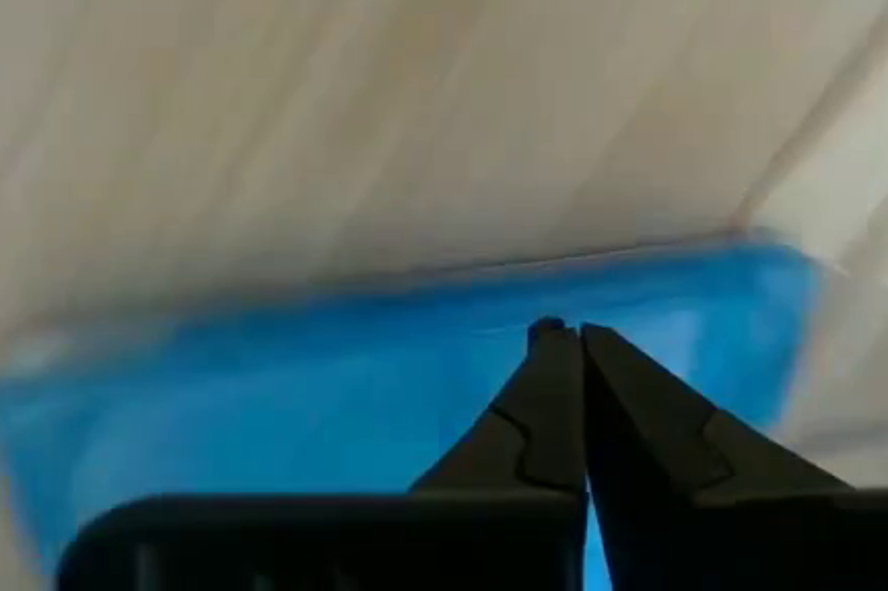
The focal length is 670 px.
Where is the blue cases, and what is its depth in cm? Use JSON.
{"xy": [462, 314], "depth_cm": 17.9}
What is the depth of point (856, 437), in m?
0.276
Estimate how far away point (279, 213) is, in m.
0.158
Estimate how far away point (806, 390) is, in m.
0.251
